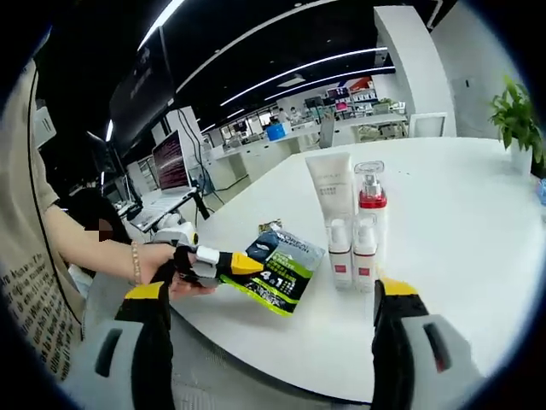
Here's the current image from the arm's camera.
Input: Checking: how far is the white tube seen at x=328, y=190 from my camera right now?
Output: The white tube seen at x=328, y=190 sits about 22.3 cm away.
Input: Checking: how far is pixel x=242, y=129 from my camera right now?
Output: Pixel x=242, y=129 sits about 514.6 cm away.
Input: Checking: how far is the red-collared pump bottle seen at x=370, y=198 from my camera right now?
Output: The red-collared pump bottle seen at x=370, y=198 sits about 19.3 cm away.
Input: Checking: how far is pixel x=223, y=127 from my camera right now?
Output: Pixel x=223, y=127 sits about 507.9 cm away.
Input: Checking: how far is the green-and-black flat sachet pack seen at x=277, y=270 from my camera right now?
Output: The green-and-black flat sachet pack seen at x=277, y=270 sits about 25.4 cm away.
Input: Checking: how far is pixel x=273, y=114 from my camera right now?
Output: Pixel x=273, y=114 sits about 511.4 cm away.
